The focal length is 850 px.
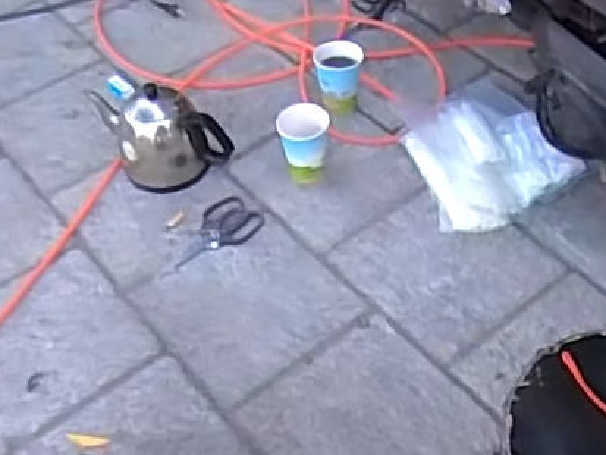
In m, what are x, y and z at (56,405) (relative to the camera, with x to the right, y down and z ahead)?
(-0.311, 0.225, 1.073)

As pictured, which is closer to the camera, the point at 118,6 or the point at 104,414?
the point at 104,414

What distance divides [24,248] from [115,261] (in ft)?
0.472

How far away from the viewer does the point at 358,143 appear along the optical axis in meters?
1.341

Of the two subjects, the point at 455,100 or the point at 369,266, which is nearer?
the point at 369,266

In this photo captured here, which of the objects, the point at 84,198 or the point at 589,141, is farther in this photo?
the point at 84,198

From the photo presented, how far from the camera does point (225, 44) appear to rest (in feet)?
5.027

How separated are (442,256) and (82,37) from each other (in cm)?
81.3

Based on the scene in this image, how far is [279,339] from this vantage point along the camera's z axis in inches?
43.83

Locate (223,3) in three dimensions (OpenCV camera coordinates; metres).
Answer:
(-0.150, -0.425, 1.610)

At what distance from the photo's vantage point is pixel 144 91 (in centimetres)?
124.4

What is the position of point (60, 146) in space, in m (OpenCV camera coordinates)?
(-0.392, -0.132, 1.374)

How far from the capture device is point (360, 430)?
1.026 m

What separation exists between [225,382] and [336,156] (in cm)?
42.3

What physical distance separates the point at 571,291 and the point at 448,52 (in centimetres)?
54.1

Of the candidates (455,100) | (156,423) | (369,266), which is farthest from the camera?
(455,100)

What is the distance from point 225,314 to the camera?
1147mm

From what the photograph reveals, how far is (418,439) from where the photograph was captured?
1017 millimetres

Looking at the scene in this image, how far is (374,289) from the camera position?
1.164m

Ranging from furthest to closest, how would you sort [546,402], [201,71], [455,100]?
1. [201,71]
2. [455,100]
3. [546,402]

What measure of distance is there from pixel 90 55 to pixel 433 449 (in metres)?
0.943

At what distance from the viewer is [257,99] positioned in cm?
142.8

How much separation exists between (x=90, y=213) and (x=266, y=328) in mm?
347
